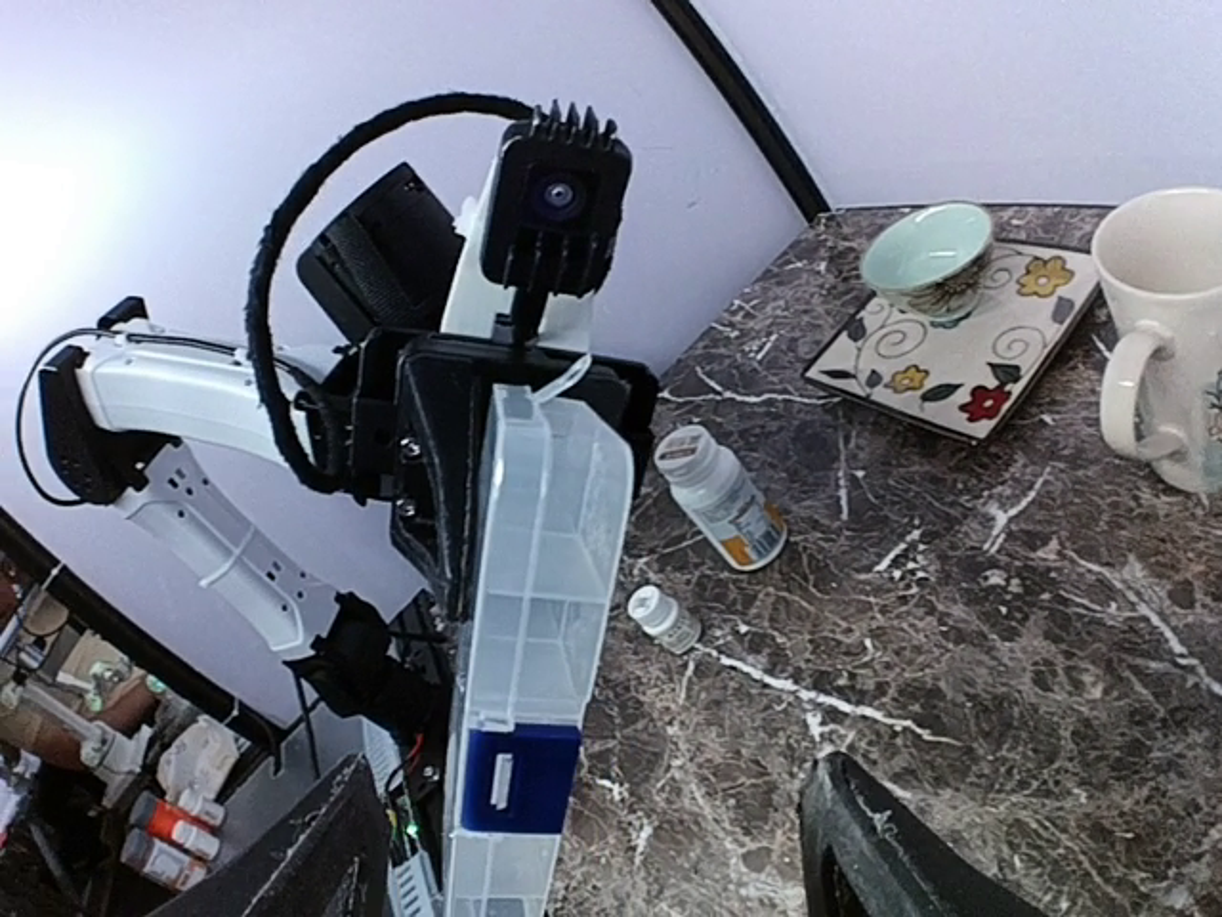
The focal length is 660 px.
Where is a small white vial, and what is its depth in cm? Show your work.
Pixel: (715, 491)
Endpoints: (692, 519), (748, 475)
Apparent span = √((748 - 692)² + (519 - 475)²) = 71 px
True span ≈ 4.6 cm
Distance = focal length · true span / apparent span = 660 · 4.6 / 71 = 42.8 cm
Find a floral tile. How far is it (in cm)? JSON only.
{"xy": [951, 377], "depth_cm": 43.0}
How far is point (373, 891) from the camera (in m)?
0.084
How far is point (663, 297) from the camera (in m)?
0.792
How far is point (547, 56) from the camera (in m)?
0.664
